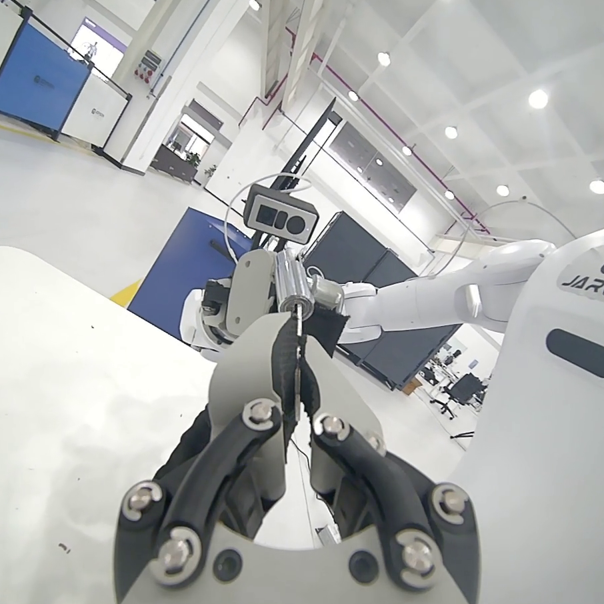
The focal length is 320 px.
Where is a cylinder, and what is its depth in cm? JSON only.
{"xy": [292, 281], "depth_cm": 17.6}
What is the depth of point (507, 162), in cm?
468.6
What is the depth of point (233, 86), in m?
6.028
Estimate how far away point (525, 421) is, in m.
0.302
